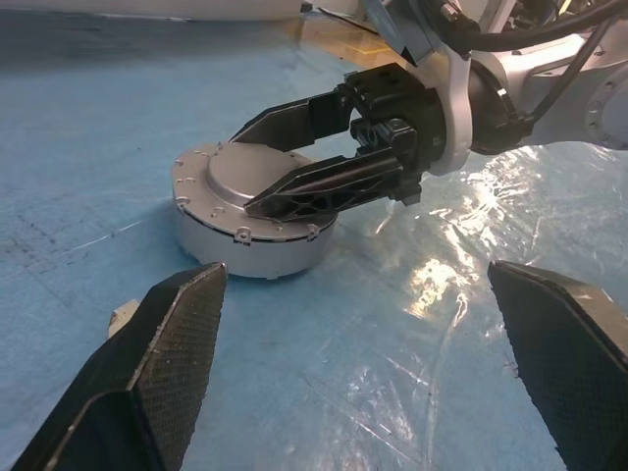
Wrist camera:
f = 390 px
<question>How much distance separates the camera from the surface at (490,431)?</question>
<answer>Maybe 16.5 cm.</answer>
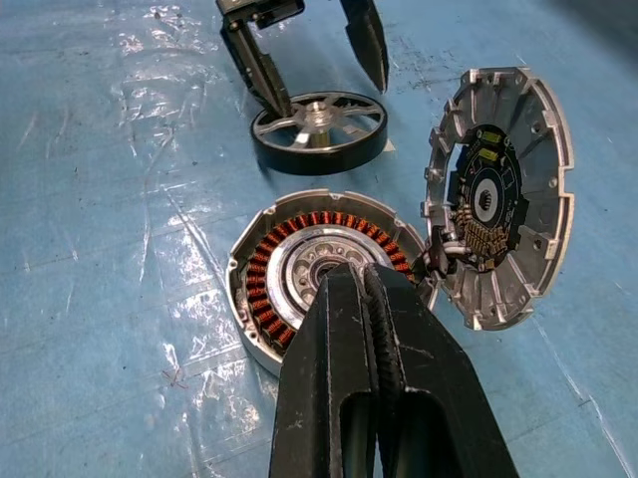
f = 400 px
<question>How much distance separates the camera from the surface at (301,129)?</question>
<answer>Maybe 23.1 cm.</answer>
